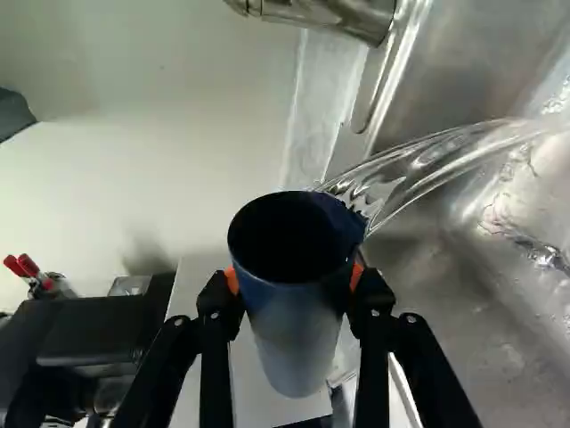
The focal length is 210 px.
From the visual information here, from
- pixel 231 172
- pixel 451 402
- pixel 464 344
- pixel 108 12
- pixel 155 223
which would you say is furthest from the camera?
pixel 155 223

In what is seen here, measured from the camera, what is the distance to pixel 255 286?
0.10 m

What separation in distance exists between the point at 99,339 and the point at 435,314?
22.91 inches

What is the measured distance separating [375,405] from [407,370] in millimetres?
42

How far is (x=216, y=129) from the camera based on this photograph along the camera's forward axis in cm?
40.3

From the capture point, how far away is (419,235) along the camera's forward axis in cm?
34.0

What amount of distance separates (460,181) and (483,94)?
12.5 cm

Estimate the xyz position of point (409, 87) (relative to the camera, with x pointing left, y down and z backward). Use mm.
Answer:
(-142, -164, -257)

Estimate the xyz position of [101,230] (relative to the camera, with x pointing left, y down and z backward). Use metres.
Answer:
(0.467, 0.018, -0.518)

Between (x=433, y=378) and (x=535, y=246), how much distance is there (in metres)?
0.33

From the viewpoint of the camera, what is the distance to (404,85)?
25.5 centimetres

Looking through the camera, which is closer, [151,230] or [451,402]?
[451,402]

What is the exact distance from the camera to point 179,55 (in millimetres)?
322

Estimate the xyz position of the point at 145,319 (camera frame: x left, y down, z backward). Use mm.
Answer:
(301, 198, -435)

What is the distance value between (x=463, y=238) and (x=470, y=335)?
170mm

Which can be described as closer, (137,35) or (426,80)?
(426,80)

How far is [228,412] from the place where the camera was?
0.08m

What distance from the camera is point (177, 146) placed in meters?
0.41

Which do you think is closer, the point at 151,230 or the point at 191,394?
the point at 191,394

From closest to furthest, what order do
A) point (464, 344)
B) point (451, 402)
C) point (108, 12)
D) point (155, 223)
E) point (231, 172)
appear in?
point (451, 402) → point (464, 344) → point (108, 12) → point (231, 172) → point (155, 223)

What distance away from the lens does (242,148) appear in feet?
1.43

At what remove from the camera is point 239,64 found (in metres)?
0.34

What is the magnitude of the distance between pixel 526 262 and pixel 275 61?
0.48 meters
